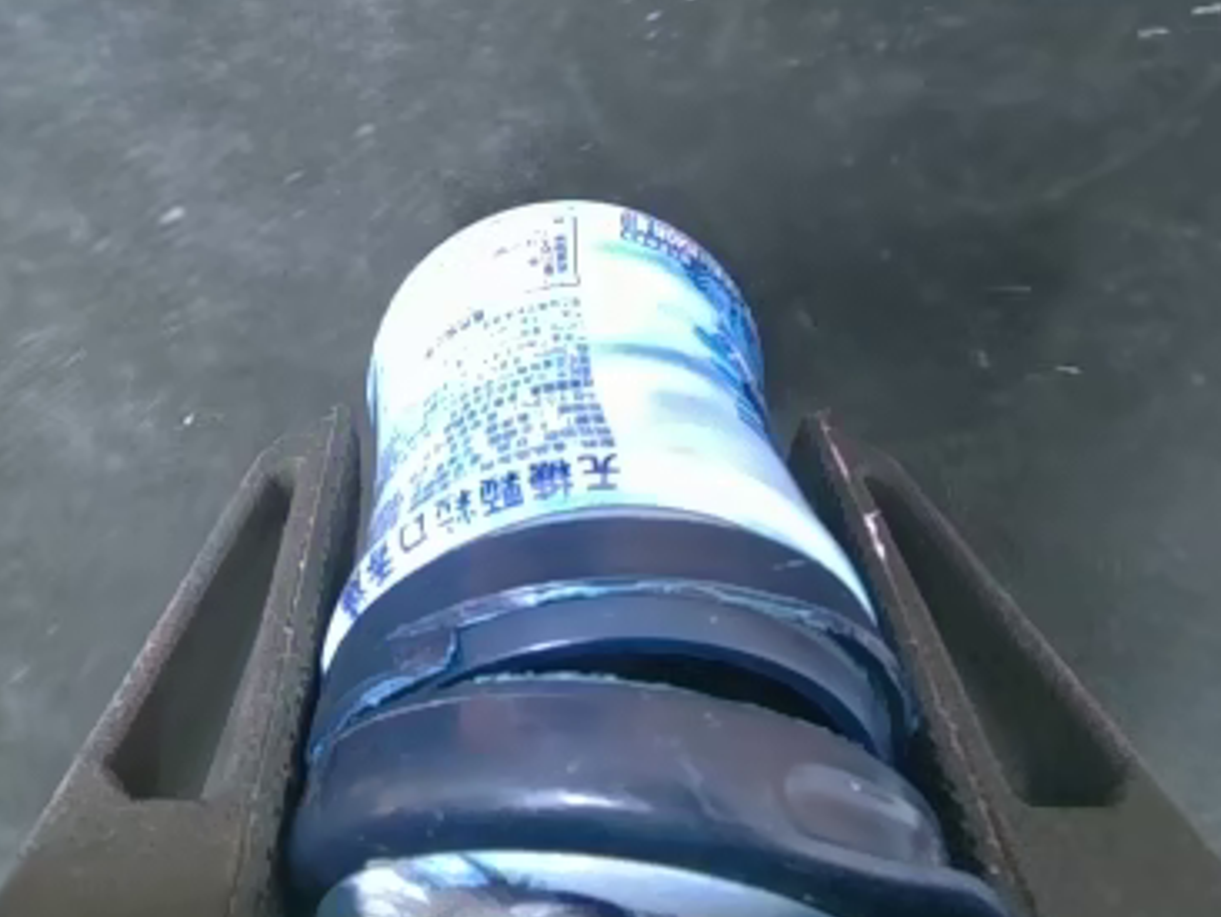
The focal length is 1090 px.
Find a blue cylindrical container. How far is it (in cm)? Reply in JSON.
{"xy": [618, 838], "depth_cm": 6.3}
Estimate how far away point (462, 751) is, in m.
0.07
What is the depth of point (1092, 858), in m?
0.07
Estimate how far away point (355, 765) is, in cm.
7.1
